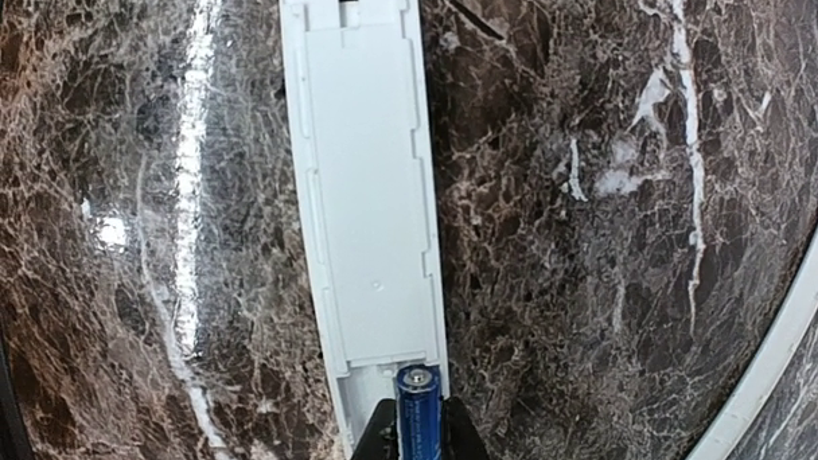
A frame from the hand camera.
If the strip seen at (763, 373) is the target, is a rightward correction in the camera view the wrong move?

no

Suppose the gripper grabbed at its current spot and missed the strip seen at (763, 373); from the camera's view, was the strip seen at (763, 373) to the right or left of the miss?

right

